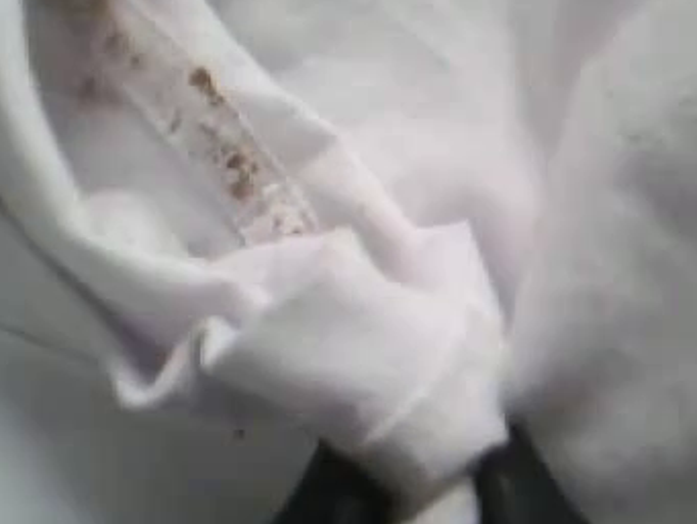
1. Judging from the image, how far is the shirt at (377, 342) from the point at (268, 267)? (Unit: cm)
1.7 cm
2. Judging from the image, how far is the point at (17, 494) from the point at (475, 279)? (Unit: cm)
6.4 cm
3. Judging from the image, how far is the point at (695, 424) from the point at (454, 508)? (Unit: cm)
3.2 cm
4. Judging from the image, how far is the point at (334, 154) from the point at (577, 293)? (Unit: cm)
3.9 cm
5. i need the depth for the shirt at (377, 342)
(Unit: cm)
10.8 cm
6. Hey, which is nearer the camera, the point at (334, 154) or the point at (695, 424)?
The point at (695, 424)
